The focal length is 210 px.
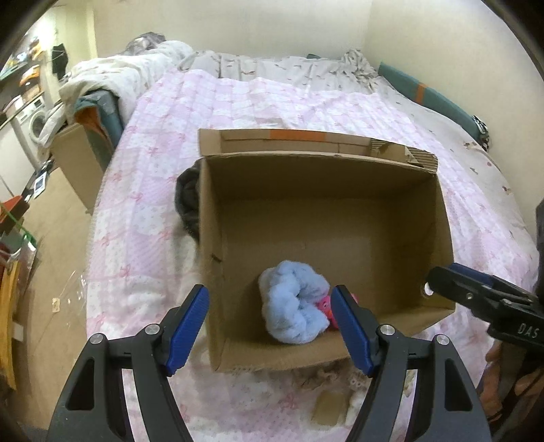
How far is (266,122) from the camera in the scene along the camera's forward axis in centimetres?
49.1

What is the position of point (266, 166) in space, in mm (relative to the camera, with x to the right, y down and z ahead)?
(-4, -62, 192)

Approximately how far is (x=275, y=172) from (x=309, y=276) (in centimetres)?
11.4

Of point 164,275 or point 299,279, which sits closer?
point 299,279

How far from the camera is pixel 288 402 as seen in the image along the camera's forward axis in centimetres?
17.7

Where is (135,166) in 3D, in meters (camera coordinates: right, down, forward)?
(-0.257, -0.125, 0.327)

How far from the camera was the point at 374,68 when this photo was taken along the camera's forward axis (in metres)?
1.045

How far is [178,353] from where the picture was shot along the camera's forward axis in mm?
68

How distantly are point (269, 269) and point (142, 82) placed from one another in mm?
626

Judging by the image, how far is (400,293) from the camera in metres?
0.261

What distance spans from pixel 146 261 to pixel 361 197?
322 millimetres

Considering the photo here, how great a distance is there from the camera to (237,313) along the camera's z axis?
234 millimetres

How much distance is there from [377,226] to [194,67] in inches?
34.34

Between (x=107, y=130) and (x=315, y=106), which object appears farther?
(x=315, y=106)

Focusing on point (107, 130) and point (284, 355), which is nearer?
point (284, 355)

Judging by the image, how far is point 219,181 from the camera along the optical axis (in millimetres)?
210

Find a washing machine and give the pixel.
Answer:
(35,119)

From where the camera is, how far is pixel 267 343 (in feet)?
0.649
